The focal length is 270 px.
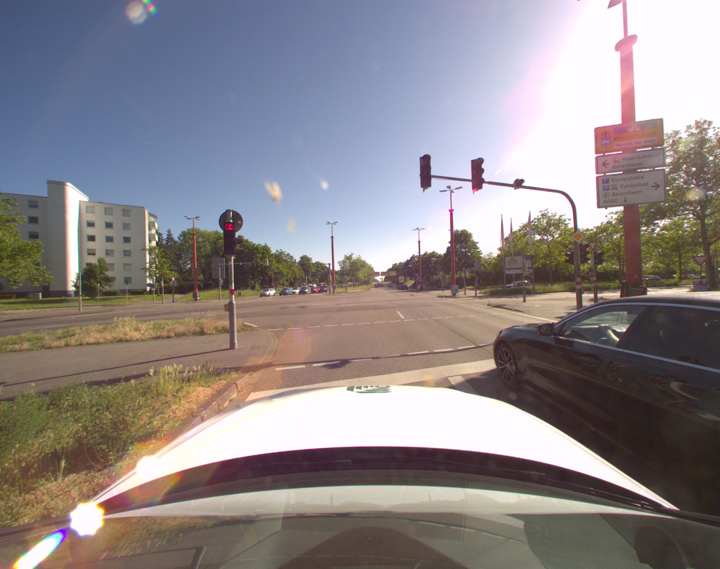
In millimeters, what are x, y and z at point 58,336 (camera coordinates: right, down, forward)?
(-10064, 1732, 8843)

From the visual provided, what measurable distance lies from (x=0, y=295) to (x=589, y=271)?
125m

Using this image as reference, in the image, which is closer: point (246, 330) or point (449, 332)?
point (449, 332)

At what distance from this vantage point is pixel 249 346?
7.00m

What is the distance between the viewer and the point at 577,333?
2.94 meters

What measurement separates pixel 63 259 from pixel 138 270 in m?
10.5

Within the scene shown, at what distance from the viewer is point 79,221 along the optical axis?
51834 millimetres

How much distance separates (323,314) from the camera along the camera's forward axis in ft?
47.8

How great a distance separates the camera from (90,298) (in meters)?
45.3

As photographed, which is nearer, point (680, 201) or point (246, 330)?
point (246, 330)

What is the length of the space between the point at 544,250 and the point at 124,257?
252 ft

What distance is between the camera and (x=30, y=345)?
7.80 meters

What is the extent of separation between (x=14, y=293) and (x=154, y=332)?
2454 inches

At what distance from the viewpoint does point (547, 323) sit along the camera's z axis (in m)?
3.11

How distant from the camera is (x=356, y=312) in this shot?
15.2 meters

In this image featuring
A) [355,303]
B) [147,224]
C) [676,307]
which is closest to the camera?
[676,307]

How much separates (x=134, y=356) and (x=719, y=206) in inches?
1486

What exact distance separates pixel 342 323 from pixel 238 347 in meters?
4.60

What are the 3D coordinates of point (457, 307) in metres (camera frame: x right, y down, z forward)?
(5.94, 1.52, 17.27)

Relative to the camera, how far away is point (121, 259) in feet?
180

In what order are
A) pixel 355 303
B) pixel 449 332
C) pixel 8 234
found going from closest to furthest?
pixel 449 332 < pixel 355 303 < pixel 8 234

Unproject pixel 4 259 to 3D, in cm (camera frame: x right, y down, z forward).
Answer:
(-4843, -317, 3618)

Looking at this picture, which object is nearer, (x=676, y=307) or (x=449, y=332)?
(x=676, y=307)
